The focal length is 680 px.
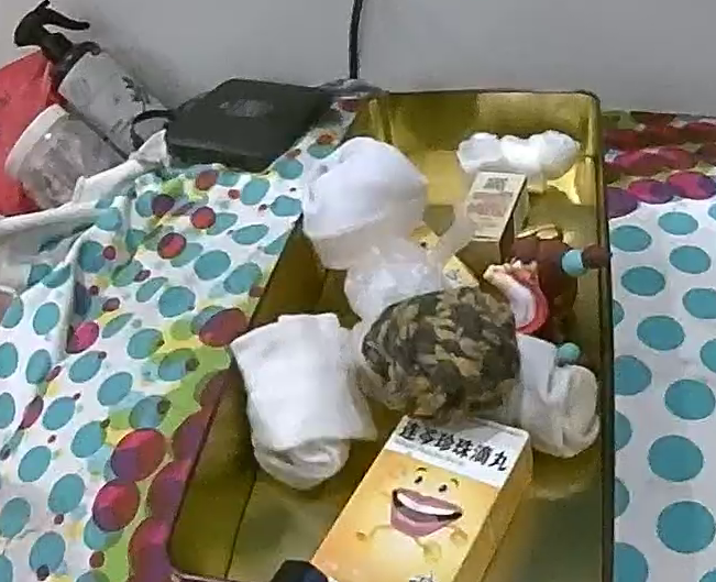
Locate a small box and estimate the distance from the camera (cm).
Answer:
(496,201), 36.7 cm

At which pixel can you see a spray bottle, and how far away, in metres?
[94, 74], 0.567 metres

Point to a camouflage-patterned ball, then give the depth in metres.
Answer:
[439,353], 0.233 metres

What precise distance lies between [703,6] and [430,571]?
0.431 m

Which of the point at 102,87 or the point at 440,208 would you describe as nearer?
the point at 440,208

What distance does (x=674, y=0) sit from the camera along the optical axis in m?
0.424

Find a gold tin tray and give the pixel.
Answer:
(596, 327)

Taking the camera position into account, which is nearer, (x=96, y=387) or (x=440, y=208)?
(x=96, y=387)

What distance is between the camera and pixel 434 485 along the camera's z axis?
24.0cm

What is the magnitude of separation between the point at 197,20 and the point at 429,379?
47.3cm

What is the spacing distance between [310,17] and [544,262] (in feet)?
1.139

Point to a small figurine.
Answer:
(543, 282)

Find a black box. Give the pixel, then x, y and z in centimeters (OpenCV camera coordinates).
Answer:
(243, 118), at (-9.8, -14.1, 53.9)

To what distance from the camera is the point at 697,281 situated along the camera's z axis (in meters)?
0.340

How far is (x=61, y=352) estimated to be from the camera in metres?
0.426

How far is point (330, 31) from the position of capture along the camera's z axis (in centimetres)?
54.4

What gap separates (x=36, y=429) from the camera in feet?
1.206

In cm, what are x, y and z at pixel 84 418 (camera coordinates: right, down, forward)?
(-16.2, 6.6, 36.5)

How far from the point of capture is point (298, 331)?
0.270 metres

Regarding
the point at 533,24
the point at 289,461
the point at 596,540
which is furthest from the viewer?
the point at 533,24

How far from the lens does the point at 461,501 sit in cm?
23.3

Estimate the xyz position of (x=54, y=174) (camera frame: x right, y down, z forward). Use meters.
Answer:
(-0.258, -0.101, 0.521)

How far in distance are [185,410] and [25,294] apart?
19.0cm
